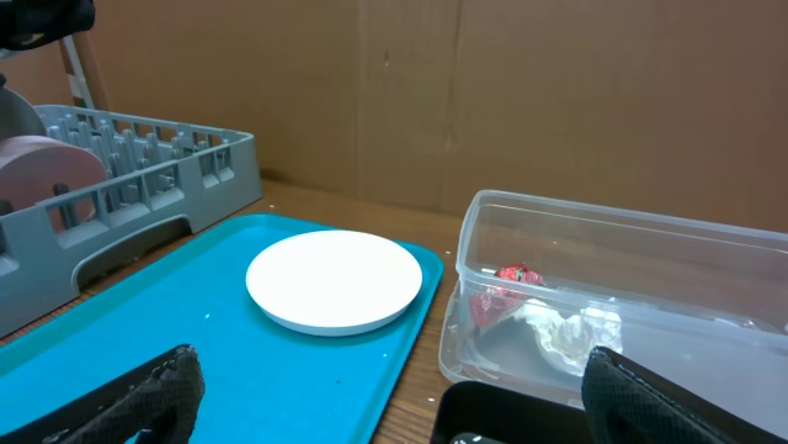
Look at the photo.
- From the fingertips, how far forward (along the gripper axis) is the red wrapper seen at column 494, row 302?
- 179 mm
- From the jaws, how far left or right is the large white plate seen at column 333, row 279?
- left by 66 mm
- Would the gripper still be short of the large white plate seen at column 333, row 279 after advancing 210 mm in the direction it points?
- yes
- How far does the red wrapper seen at column 494, row 302 sit to either side of the jaws?
- right by 78 mm
